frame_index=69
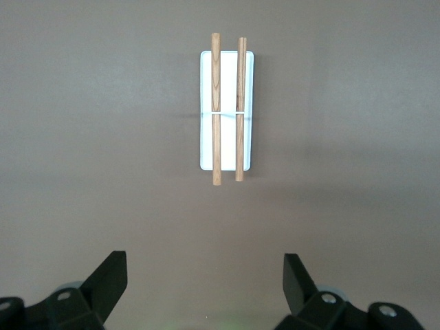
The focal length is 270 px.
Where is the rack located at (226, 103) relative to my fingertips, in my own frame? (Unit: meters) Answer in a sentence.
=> The end effector reaches the rack located at (226, 103) with its fingertips after moving 0.020 m to the right, 0.157 m up and 0.377 m forward.
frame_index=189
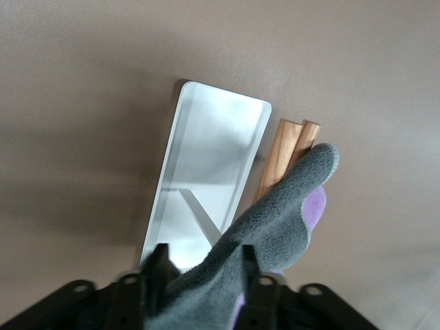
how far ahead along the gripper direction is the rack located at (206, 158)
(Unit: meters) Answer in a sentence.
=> The forward offset of the rack located at (206, 158) from the gripper's fingertips along the approach axis is 0.141 m.
